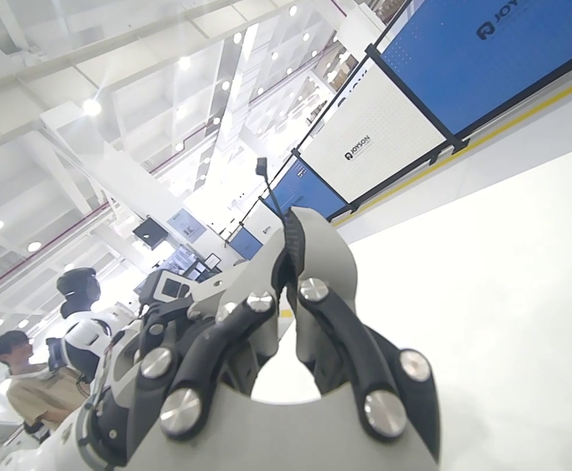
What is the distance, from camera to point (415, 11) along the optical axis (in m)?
1.78

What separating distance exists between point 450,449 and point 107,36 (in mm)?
7875

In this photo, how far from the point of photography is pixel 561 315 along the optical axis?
20.8 centimetres

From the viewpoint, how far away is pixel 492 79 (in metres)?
1.79

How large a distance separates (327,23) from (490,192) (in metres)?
10.62

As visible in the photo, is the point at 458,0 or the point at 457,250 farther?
the point at 458,0

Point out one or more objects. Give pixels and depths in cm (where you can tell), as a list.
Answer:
- counter (528, 265): 26.1 cm
- zip tie (268, 188)

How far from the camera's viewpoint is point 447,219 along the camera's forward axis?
1.408 ft

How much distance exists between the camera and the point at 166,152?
7.78 metres

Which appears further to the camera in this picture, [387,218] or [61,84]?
[61,84]

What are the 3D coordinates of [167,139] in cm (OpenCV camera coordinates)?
(-331.6, -277.2, 756.1)

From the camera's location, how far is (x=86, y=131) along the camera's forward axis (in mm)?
5207

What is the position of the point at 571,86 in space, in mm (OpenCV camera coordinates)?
(1716, -891, 1511)

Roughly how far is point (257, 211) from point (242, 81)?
17.070 ft

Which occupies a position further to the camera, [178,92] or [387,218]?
[178,92]

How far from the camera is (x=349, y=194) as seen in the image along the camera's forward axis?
10.497 ft

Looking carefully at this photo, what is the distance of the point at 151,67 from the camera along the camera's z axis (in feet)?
18.59

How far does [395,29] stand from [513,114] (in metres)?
1.05
